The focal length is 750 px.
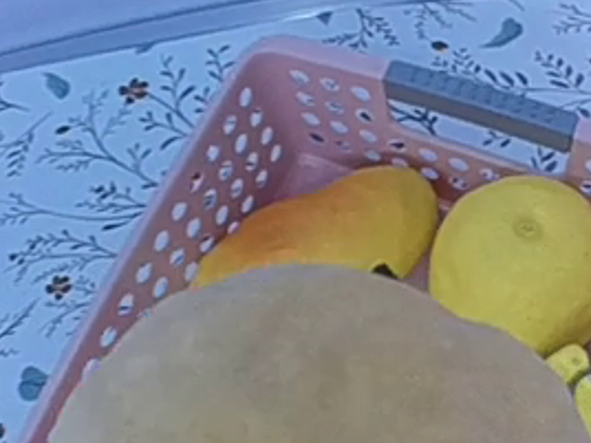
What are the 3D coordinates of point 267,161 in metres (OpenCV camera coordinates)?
(-0.013, -0.028, 0.359)

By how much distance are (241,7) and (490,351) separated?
1.302 ft

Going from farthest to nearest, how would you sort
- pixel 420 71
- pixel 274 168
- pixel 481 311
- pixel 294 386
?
pixel 274 168
pixel 420 71
pixel 481 311
pixel 294 386

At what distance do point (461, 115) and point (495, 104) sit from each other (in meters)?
0.016

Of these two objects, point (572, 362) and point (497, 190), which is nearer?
point (572, 362)

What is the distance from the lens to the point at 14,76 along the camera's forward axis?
467 mm

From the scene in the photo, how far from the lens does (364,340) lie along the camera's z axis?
80mm

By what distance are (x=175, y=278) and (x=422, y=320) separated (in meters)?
0.242

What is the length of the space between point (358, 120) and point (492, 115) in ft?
0.224

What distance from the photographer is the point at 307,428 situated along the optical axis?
7.2cm

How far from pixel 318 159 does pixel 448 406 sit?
30.5 cm

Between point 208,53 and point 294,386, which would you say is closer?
point 294,386

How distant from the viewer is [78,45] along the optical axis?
46.7 centimetres

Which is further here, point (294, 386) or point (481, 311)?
point (481, 311)

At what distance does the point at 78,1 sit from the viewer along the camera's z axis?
0.460 m

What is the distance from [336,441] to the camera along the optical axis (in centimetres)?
7.2

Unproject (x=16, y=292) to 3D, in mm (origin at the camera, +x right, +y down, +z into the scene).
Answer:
(-153, 38, 391)

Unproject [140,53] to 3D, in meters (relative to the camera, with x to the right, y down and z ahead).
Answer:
(-0.096, -0.103, 0.450)

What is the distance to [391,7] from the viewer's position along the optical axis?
1.396 ft

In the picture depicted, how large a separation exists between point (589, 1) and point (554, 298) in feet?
0.726

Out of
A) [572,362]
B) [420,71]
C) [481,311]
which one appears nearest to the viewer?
[572,362]

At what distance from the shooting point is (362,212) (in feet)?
1.016

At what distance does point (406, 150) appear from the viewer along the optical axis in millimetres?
334
